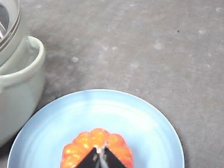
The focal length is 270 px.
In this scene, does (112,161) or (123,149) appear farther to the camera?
(123,149)

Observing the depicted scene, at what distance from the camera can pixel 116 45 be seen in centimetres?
48.2

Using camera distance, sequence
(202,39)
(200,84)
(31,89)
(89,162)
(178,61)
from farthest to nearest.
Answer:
(202,39) > (178,61) > (200,84) > (31,89) > (89,162)

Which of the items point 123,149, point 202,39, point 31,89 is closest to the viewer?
point 123,149

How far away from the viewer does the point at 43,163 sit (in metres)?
0.323

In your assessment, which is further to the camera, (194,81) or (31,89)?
(194,81)

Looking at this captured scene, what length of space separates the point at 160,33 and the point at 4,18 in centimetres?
27.1

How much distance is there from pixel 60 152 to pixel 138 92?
0.147 meters

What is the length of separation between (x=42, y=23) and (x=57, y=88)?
0.185 metres

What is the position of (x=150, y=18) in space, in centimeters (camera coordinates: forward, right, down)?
(53.6, 7.5, -12.7)

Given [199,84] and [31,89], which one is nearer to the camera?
[31,89]

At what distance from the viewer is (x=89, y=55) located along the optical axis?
18.30 inches

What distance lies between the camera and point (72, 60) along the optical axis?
18.05 inches

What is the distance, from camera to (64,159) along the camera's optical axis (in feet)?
0.886

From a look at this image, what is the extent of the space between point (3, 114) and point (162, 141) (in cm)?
19.2

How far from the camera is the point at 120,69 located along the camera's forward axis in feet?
1.444

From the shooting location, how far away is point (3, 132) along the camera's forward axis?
12.06 inches

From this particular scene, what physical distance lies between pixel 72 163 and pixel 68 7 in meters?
0.392

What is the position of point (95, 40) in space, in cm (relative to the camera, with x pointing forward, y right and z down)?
(49.4, -3.1, -7.9)

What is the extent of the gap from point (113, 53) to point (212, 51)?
0.163m

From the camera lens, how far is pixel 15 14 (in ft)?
0.993

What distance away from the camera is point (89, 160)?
0.357 feet

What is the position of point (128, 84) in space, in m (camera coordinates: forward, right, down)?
(0.416, 0.026, 0.001)
